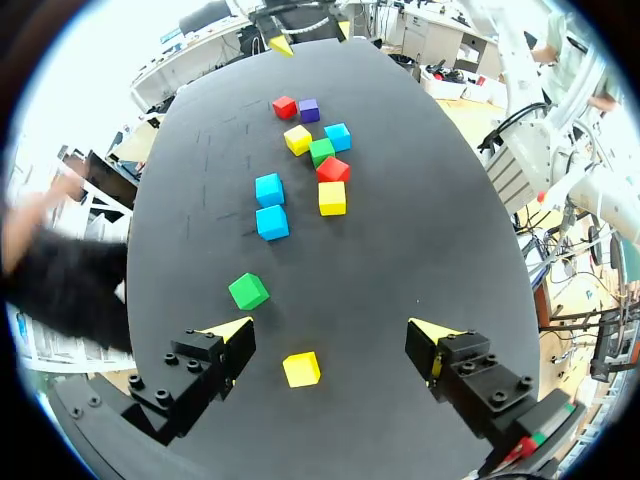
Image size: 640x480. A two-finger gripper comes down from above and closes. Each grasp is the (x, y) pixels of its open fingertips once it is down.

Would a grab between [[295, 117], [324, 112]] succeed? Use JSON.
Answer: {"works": true}

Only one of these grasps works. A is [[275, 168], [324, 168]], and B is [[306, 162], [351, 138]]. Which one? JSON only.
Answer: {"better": "B", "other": "finger_hits_object"}

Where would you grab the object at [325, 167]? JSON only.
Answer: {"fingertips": [[304, 168], [356, 170]]}

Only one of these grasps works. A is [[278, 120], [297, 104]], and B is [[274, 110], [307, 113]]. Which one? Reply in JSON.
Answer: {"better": "A", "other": "blocked"}

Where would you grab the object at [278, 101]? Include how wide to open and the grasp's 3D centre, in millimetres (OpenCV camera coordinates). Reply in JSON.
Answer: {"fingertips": [[266, 121], [305, 103]], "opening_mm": 80, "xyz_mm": [-79, -241, 322]}

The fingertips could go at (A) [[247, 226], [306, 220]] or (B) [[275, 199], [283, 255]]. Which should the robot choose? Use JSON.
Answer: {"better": "A", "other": "blocked"}

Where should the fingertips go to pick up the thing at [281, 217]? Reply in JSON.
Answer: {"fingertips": [[255, 232], [296, 220]]}

